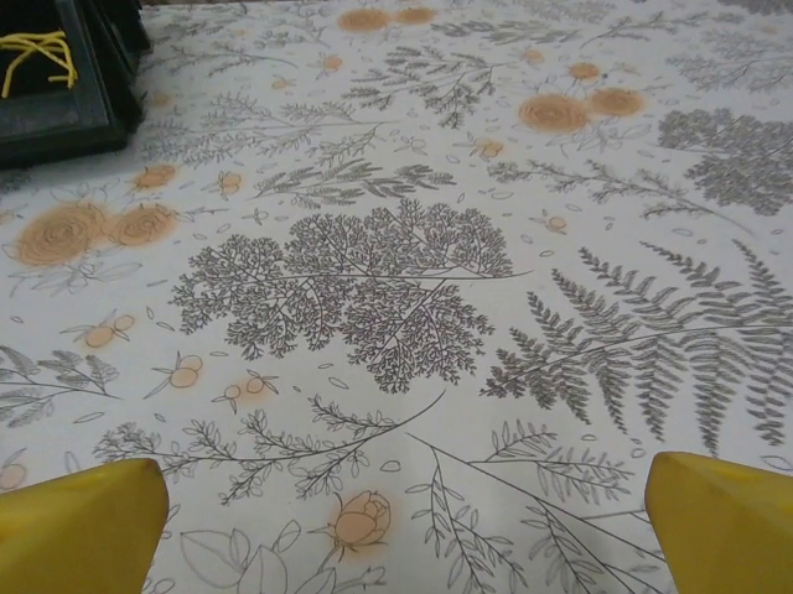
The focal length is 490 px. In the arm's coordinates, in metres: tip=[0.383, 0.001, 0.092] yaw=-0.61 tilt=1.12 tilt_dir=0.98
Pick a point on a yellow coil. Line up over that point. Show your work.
Yellow coil: at (51, 43)
Going straight down, the gripper lands at: (415, 560)
Error right in the picture ~ -0.222 m
Error up in the picture ~ 0.290 m
Picture right, in the arm's axes = (cos(yaw), sin(yaw)) = (cos(-0.61), sin(-0.61)) = (0.820, -0.573)
Picture up, in the arm's axes = (-sin(yaw), cos(yaw)) = (0.573, 0.820)
Move = error right * picture right + error up * picture up = -0.222 * (0.820, -0.573) + 0.290 * (0.573, 0.820) = (-0.016, 0.365) m
Goal = tip + move = (0.383, 0.001) + (-0.016, 0.365) = (0.367, 0.366) m
Length of the move = sqrt((-0.016)**2 + 0.365**2) = 0.365 m
Lined up before the move (within 0.02 m)? 0.365 >= 0.02, so no
